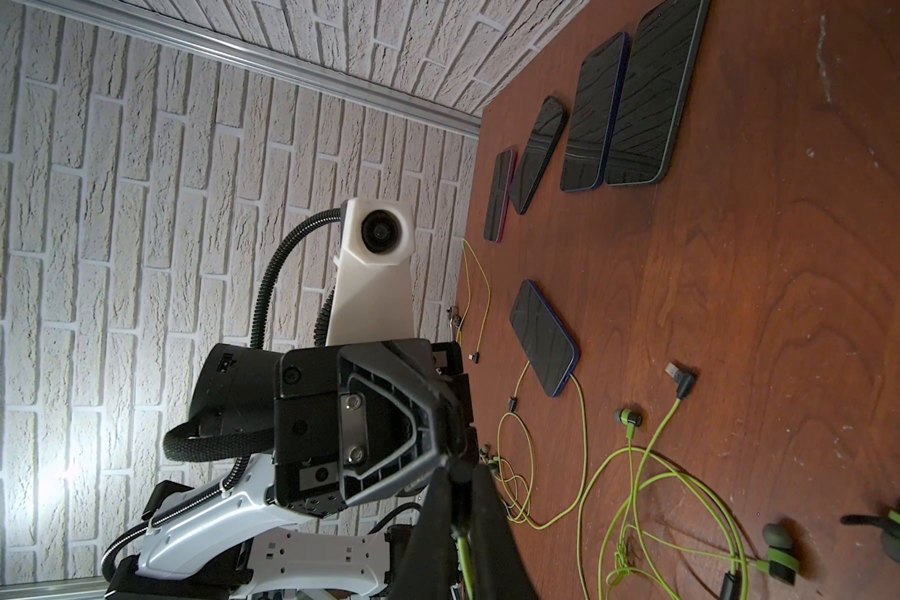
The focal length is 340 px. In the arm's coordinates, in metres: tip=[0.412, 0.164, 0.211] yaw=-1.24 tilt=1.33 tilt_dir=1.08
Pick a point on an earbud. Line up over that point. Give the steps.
Earbud: pixel (626, 416)
Where the gripper would land: (864, 463)
Error right in the picture ≈ -0.130 m
Error up in the picture ≈ 0.019 m
Picture right, in the arm's axes = (cos(yaw), sin(yaw)) = (cos(-1.24), sin(-1.24)) = (0.325, -0.946)
Picture up, in the arm's axes = (-sin(yaw), cos(yaw)) = (0.946, 0.325)
Move = error right × picture right + error up × picture up = -0.130 × (0.325, -0.946) + 0.019 × (0.946, 0.325) = (-0.024, 0.129) m
Goal = tip + move = (0.412, 0.164) + (-0.024, 0.129) = (0.388, 0.293) m
Length of the move = √((-0.024)² + 0.129²) = 0.131 m
Lined up to begin with (within 0.02 m)? 0.131 ≥ 0.02, so no
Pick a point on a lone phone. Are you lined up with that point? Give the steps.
Lone phone: pixel (543, 338)
Where the gripper would land: (864, 463)
Error right in the picture ≈ -0.250 m
Error up in the picture ≈ 0.104 m
Picture right, in the arm's axes = (cos(yaw), sin(yaw)) = (cos(-1.24), sin(-1.24)) = (0.325, -0.946)
Picture up, in the arm's axes = (-sin(yaw), cos(yaw)) = (0.946, 0.325)
Move = error right × picture right + error up × picture up = -0.250 × (0.325, -0.946) + 0.104 × (0.946, 0.325) = (0.017, 0.270) m
Goal = tip + move = (0.412, 0.164) + (0.017, 0.270) = (0.429, 0.434) m
Length of the move = √(0.017² + 0.270²) = 0.271 m
Lined up (within 0.02 m)? 0.271 ≥ 0.02, so no
